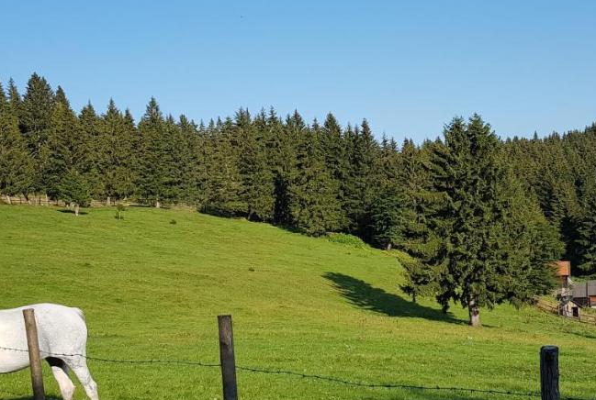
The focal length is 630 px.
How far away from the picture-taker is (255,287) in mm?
53911

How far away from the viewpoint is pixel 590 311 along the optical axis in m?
71.3

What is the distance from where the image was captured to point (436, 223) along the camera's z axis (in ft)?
147

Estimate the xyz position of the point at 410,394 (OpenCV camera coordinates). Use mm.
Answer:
(2957, 5115, 16101)

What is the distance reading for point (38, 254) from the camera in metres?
57.7

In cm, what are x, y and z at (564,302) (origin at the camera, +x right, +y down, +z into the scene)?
(2862, 1106, 6455)

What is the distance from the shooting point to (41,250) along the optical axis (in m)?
59.8

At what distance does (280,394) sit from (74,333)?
5914 millimetres

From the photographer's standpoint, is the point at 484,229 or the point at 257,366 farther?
the point at 484,229

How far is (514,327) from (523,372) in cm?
2548

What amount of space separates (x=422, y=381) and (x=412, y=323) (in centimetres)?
2239

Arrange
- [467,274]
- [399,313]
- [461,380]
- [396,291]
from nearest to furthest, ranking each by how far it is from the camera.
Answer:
[461,380] → [467,274] → [399,313] → [396,291]

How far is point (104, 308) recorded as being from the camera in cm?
4253

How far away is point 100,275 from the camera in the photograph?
168ft

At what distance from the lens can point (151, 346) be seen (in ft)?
92.1

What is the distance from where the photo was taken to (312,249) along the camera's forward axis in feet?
262

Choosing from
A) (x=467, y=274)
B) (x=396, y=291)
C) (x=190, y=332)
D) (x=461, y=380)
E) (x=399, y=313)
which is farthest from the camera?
(x=396, y=291)

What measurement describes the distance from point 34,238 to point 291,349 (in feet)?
154

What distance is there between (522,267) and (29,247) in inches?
1741

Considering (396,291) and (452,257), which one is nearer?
(452,257)

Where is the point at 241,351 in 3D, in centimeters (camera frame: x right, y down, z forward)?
(-221, 630, 2618)

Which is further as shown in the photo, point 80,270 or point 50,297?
point 80,270

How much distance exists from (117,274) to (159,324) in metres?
16.6
